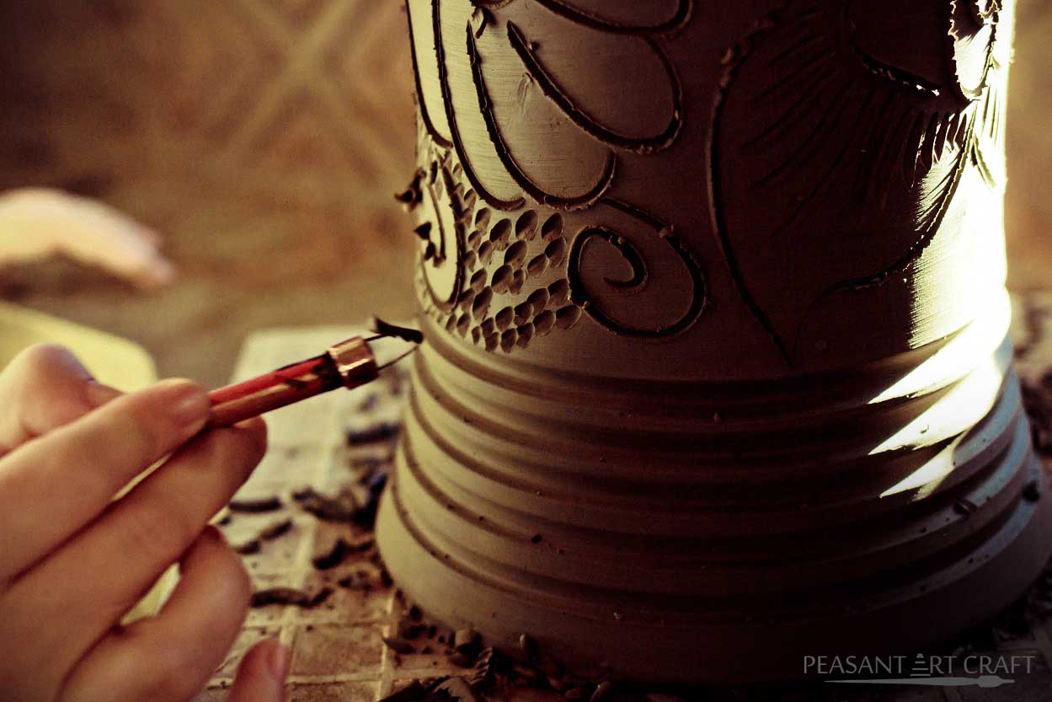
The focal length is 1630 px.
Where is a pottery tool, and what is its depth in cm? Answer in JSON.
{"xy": [313, 375], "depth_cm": 42.9}
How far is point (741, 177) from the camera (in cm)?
42.3
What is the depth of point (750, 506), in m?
0.451
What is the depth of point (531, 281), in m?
0.451
